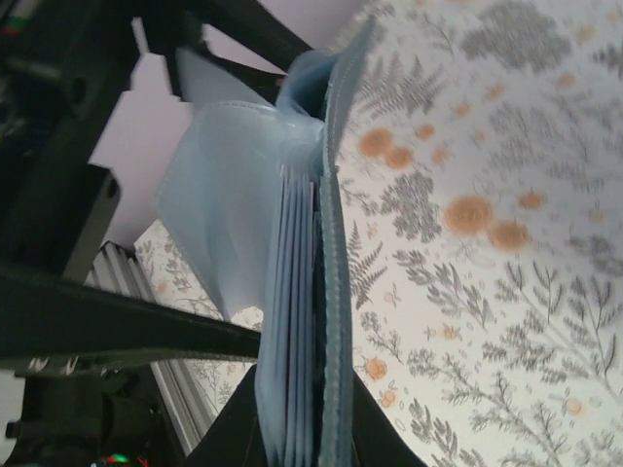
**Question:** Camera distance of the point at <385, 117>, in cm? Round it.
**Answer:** Close to 49 cm.

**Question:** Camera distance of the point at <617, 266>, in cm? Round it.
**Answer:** Close to 32 cm.

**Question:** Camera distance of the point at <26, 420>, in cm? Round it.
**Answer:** Close to 31 cm.

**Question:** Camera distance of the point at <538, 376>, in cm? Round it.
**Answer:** Close to 31 cm.

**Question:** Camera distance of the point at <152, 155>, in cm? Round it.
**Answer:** Close to 60 cm.

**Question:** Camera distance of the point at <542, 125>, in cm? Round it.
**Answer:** Close to 40 cm.

